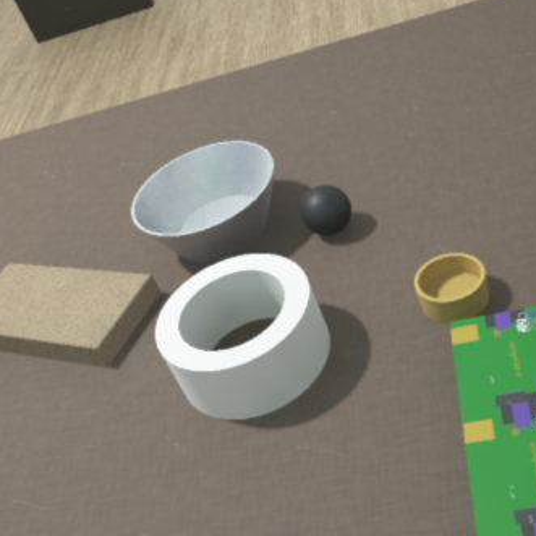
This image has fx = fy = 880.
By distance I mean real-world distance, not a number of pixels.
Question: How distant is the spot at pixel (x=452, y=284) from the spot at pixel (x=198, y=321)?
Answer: 18 cm

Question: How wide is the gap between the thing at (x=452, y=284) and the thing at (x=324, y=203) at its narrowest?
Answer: 9 cm

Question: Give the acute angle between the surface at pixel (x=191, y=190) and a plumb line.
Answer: 25°

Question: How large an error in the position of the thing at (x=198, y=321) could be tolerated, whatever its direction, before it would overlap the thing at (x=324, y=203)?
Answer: 6 cm

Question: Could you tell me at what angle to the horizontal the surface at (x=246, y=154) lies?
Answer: 68°

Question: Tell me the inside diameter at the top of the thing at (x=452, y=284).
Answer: 4 cm

